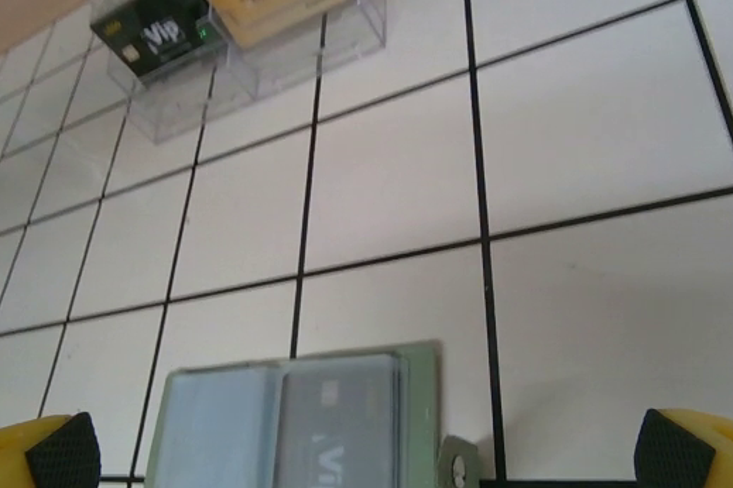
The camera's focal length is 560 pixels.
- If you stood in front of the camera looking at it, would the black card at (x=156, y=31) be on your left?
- no
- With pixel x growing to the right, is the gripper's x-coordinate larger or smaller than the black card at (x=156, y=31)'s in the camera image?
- larger
